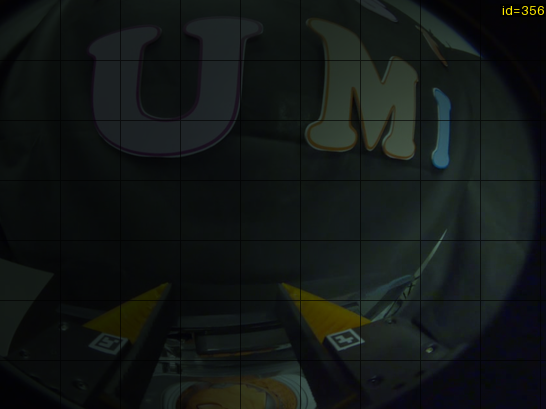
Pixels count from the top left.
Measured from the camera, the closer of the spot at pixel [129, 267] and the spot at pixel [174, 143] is the spot at pixel [174, 143].
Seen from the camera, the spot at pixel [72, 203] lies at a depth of 0.301m.
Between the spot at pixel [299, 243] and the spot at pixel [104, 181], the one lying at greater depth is the spot at pixel [299, 243].
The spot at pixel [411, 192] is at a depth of 0.486m.
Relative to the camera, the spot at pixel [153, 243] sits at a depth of 0.375m.
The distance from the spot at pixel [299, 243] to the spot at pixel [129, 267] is 0.390m.
